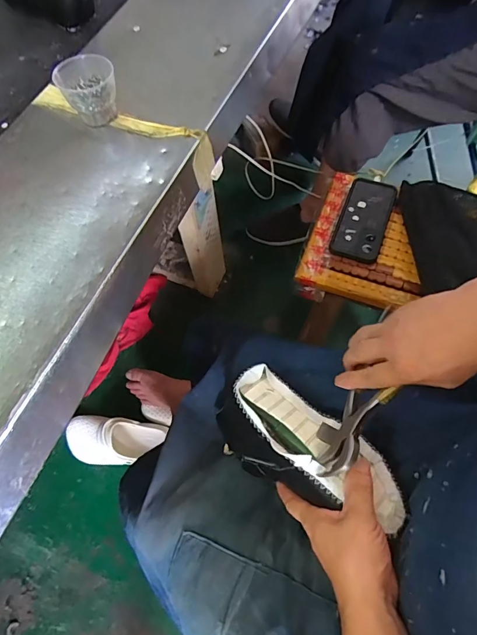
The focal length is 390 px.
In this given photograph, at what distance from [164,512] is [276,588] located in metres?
0.157

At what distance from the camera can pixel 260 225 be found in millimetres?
1270

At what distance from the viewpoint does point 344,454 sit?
37.5cm

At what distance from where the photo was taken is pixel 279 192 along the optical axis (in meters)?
1.213

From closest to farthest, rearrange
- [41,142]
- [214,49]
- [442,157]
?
[41,142] → [214,49] → [442,157]

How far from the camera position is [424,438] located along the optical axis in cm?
42.5

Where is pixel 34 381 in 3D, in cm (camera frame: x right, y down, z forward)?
(-17.4, 5.5, 32.9)

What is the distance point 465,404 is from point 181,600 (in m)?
0.379

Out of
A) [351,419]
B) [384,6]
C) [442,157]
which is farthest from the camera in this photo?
[442,157]

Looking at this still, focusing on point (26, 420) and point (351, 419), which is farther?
point (351, 419)

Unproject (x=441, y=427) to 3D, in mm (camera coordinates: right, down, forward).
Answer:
(219, 119, 415)

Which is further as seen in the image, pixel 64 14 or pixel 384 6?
pixel 384 6

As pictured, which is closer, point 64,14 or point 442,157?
point 64,14

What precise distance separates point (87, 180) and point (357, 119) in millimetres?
690

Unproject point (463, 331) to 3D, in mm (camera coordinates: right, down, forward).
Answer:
(191, 12, 327)

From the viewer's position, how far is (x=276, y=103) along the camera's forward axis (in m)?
1.256

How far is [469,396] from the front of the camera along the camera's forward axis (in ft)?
1.399

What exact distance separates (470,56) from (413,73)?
3.77 inches

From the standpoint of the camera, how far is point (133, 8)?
1.822 ft

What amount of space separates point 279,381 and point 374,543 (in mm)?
185

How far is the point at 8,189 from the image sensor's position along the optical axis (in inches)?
16.18

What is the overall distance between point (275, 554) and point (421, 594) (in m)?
0.160

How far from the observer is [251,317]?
116.8 centimetres
